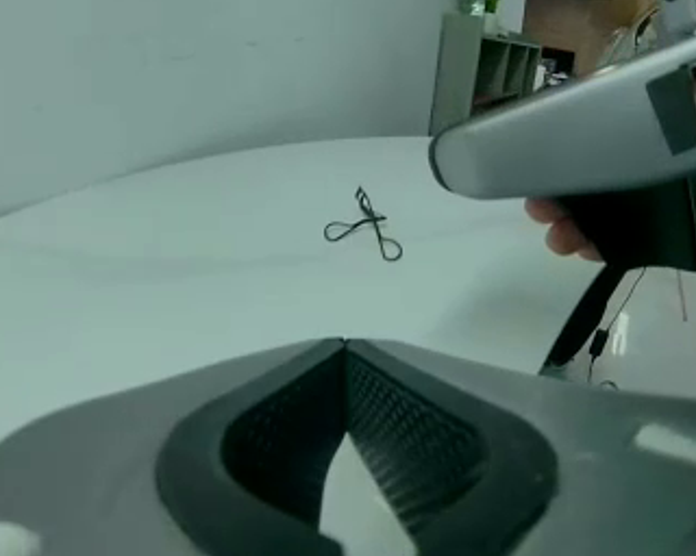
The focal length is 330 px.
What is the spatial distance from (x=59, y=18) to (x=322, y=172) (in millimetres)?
417

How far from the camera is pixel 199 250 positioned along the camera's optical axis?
0.309m

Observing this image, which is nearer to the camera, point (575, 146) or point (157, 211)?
point (575, 146)

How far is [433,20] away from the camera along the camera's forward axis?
0.726 m

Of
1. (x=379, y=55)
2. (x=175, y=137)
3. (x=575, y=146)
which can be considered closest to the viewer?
(x=575, y=146)

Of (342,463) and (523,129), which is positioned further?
(342,463)

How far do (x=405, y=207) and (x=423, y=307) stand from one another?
0.163 metres

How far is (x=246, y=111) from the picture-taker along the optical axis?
1.654 feet

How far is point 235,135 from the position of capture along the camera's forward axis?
1.692ft

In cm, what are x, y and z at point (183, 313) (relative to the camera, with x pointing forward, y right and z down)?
(25.0, -12.8, 3.3)

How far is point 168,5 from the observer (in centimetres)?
31.2

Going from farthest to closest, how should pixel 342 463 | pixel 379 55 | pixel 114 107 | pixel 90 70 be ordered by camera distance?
pixel 379 55, pixel 114 107, pixel 90 70, pixel 342 463

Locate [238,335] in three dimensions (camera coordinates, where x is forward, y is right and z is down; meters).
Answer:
(0.243, -0.080, 0.045)

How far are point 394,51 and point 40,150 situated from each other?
77.8 centimetres

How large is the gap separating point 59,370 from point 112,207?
235 millimetres

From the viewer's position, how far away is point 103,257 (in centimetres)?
28.5

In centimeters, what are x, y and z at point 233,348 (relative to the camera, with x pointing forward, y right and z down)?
(23.4, -8.0, 5.3)

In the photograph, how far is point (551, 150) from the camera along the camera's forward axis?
2.87 inches

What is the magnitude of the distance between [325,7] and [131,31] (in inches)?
14.65

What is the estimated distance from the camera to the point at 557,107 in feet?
0.214

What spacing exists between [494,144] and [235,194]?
1.213 feet

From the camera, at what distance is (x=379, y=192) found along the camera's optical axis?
421 mm

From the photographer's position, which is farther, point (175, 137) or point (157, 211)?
point (175, 137)
